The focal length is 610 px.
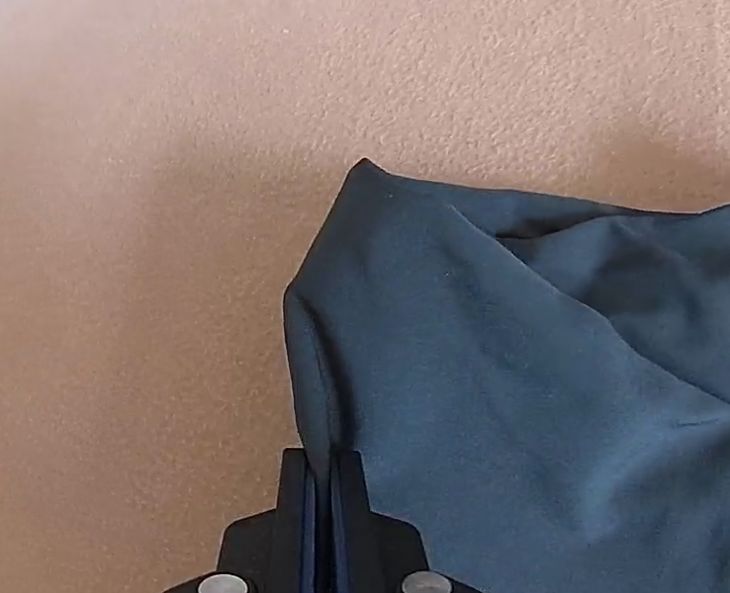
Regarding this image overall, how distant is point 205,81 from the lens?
0.901 feet

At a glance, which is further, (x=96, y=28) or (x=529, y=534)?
(x=96, y=28)

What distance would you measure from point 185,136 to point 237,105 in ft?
0.092

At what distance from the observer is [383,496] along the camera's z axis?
0.492 feet

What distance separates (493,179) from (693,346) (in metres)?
0.087

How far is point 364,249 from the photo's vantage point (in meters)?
0.170

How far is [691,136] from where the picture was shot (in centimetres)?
18.0

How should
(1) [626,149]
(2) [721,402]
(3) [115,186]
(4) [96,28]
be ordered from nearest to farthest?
(2) [721,402]
(1) [626,149]
(3) [115,186]
(4) [96,28]

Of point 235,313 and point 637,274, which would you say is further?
point 235,313

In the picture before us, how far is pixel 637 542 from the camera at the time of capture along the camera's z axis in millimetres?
133

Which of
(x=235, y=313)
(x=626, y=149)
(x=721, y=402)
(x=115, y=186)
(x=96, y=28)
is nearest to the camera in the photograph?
(x=721, y=402)

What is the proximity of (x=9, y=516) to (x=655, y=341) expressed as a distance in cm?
24.5

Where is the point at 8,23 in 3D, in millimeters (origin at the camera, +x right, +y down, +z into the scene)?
(-303, -243, 429)

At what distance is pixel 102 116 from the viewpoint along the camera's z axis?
0.975 feet

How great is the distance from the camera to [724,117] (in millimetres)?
179

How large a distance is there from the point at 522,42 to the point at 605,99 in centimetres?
4.3

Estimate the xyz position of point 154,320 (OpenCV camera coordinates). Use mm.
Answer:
(-80, 9, 224)

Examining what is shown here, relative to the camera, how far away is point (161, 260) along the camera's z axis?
0.774 ft

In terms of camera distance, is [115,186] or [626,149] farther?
[115,186]

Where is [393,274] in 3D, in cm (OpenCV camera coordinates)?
(0.8, -0.6, 16.6)

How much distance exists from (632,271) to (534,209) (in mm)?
35

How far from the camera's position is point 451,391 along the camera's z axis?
155 mm

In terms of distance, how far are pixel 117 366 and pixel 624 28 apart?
0.237 m
